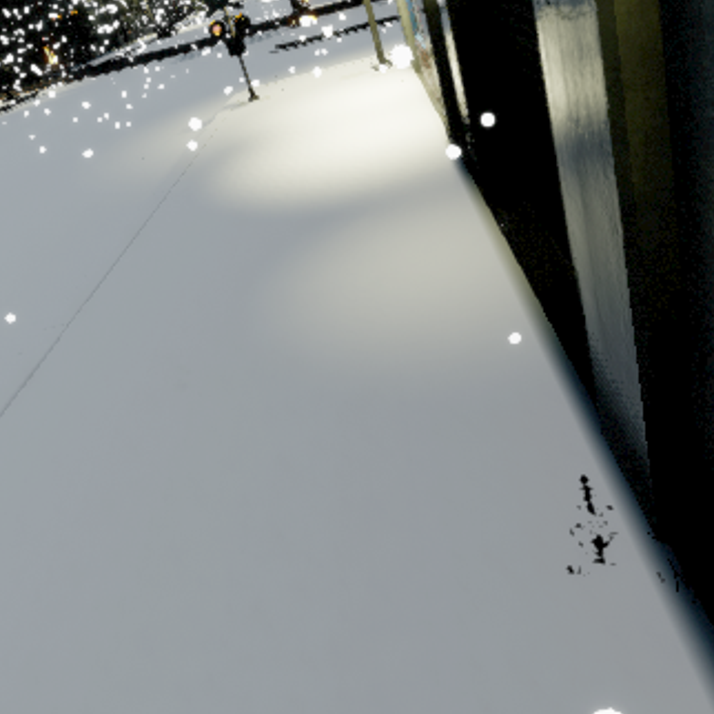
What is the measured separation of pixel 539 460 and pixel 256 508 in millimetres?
1845

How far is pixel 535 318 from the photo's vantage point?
5781 millimetres

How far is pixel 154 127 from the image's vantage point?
2116 cm

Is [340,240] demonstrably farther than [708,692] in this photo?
Yes

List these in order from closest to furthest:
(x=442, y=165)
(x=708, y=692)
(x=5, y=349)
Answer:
(x=708, y=692) → (x=5, y=349) → (x=442, y=165)

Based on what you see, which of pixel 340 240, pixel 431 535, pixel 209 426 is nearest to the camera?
pixel 431 535

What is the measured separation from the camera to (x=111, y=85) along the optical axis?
120ft

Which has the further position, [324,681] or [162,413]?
[162,413]

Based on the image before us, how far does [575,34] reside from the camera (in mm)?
2673

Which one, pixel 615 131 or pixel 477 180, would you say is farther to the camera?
pixel 477 180

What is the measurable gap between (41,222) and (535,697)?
13712 millimetres

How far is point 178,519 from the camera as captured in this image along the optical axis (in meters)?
4.91

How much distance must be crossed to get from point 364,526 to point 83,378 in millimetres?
3942

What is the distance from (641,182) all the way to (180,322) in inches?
230

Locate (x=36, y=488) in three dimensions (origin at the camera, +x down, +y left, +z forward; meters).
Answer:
(0.96, 2.40, 5.73)

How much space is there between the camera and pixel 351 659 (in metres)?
3.66

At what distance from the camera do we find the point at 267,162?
12724 millimetres

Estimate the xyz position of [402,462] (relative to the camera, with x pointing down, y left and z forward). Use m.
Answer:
(0.67, -0.31, 4.76)

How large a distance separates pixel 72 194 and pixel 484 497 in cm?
1429

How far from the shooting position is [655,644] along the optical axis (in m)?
3.24

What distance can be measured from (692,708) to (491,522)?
4.49 feet

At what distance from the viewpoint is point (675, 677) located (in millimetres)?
3097

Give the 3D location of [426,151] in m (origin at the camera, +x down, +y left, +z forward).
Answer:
(-3.22, -1.10, 10.75)
